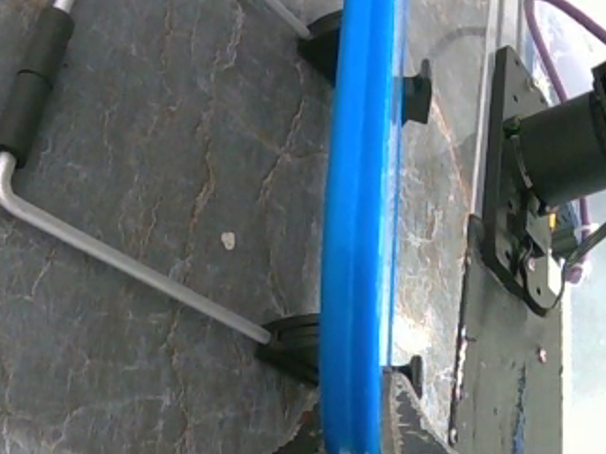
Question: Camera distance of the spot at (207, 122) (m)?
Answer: 0.280 m.

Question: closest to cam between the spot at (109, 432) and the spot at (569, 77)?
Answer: The spot at (109, 432).

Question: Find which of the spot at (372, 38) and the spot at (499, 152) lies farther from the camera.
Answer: The spot at (499, 152).

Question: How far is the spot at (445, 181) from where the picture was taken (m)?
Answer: 0.418 m.

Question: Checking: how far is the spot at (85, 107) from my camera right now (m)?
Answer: 0.239 m.

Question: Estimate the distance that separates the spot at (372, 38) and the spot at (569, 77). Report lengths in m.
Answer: 0.637 m.

